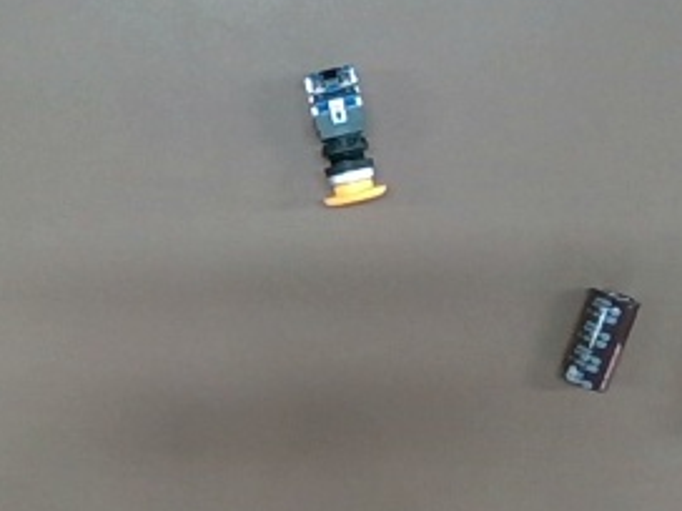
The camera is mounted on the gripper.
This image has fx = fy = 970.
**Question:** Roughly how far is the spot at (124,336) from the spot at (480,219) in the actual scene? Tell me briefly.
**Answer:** approx 24.1 cm

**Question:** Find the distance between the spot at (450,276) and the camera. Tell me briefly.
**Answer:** It's about 63.0 cm away.

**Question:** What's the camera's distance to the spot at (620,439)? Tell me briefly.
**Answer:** Roughly 65.8 cm.

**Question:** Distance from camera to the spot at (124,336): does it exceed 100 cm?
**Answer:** no

